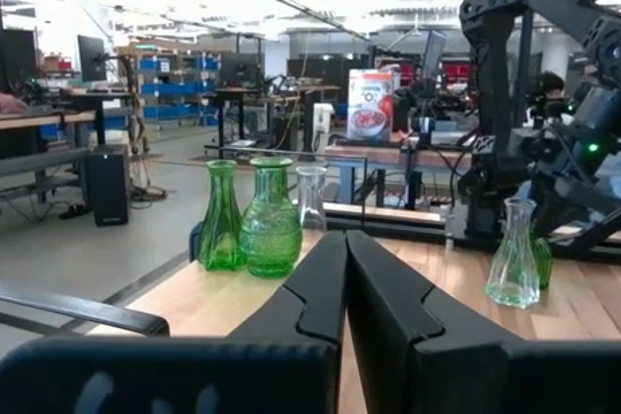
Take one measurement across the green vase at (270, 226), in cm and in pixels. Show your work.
Real span ≈ 13.9 cm
Opposite edges: (270, 157), (270, 277)
Apparent span = 277 - 157 = 120 px
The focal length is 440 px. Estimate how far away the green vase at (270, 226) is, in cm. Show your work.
Distance = focal length · real span / apparent span = 440 · 13.9 / 120 = 51.0 cm
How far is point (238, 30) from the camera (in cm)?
525.8
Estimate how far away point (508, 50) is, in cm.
73.1
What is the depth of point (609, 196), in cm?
49.1
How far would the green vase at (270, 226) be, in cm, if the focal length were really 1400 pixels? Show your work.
Distance = focal length · real span / apparent span = 1400 · 13.9 / 120 = 162.2 cm
